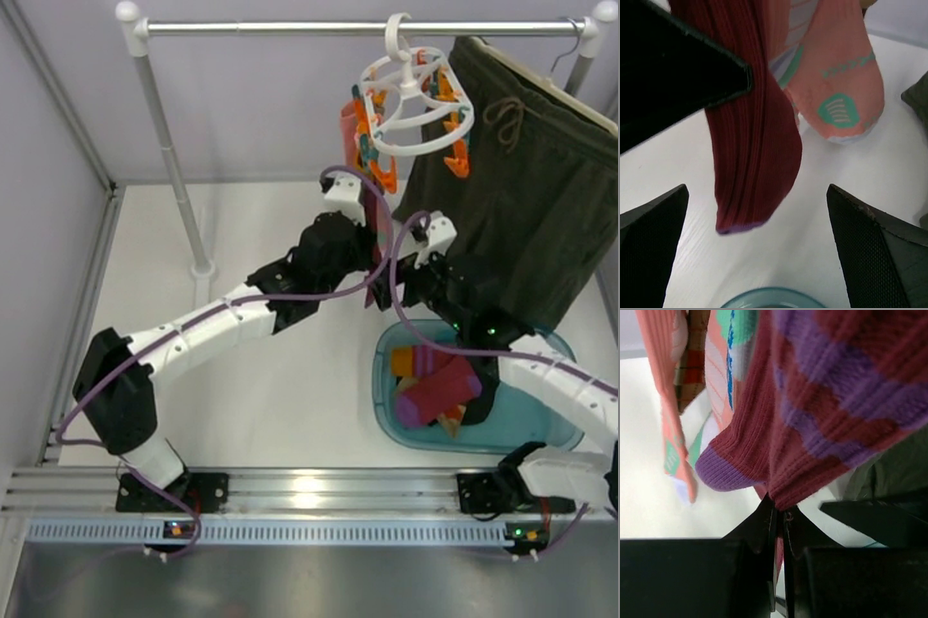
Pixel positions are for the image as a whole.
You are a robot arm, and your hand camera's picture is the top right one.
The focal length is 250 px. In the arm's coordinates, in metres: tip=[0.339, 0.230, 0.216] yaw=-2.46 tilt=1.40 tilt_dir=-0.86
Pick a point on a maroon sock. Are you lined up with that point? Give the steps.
Maroon sock: at (757, 147)
Spot straight below the gripper: (756, 190)
Offset right in the image ≈ 0.005 m
Offset up in the image ≈ 0.010 m
Image right, in the arm's axes = (cos(yaw), sin(yaw)) = (cos(-2.46), sin(-2.46)) = (-0.777, -0.630)
Image up, in the arm's axes = (-sin(yaw), cos(yaw)) = (0.630, -0.777)
Move = offset right * image right + offset up * image up = 0.005 * (-0.777, -0.630) + 0.010 * (0.630, -0.777) = (0.002, -0.011) m
New position = tip + move = (0.339, 0.230) + (0.002, -0.011) = (0.341, 0.219) m
Distance to move = sqrt(0.002^2 + (-0.011)^2) = 0.011 m
Lined up (within 0.02 m)? 0.011 < 0.02, so yes
